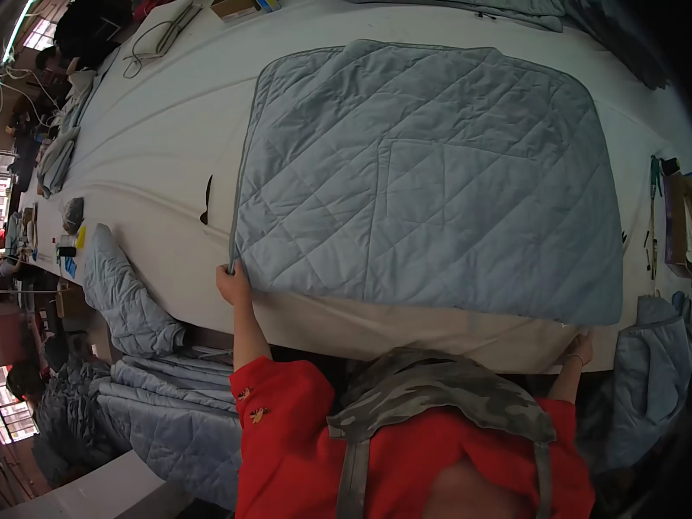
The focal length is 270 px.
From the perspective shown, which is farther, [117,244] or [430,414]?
[117,244]

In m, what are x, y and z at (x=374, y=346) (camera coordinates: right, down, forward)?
(0.067, 0.195, 0.575)

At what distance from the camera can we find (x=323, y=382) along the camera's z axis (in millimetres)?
374

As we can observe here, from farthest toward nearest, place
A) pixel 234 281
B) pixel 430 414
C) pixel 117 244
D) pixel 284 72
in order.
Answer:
pixel 117 244 > pixel 284 72 > pixel 234 281 > pixel 430 414

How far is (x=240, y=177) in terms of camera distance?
24.84 inches

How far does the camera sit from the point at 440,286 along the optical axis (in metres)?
0.51

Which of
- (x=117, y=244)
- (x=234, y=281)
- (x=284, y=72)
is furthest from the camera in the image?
(x=117, y=244)

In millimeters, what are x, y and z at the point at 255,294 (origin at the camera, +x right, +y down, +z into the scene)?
(-237, 90, 667)

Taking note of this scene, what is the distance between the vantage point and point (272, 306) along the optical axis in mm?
639

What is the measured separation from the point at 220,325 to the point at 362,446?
1.920 ft

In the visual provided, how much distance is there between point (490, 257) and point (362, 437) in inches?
16.81

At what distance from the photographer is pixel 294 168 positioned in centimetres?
60.7

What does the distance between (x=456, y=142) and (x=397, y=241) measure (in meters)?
0.27

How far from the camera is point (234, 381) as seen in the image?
36.8 centimetres

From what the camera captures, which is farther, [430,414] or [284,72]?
[284,72]

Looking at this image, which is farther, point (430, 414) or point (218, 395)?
point (218, 395)

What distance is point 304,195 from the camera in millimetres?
599

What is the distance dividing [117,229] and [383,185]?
3.073ft

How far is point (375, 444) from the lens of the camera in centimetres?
19.2

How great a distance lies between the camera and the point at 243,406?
0.31 meters

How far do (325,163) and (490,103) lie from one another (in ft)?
1.48

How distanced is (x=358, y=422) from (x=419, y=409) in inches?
2.71

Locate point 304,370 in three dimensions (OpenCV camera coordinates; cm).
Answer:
(-6.0, 16.8, 37.6)
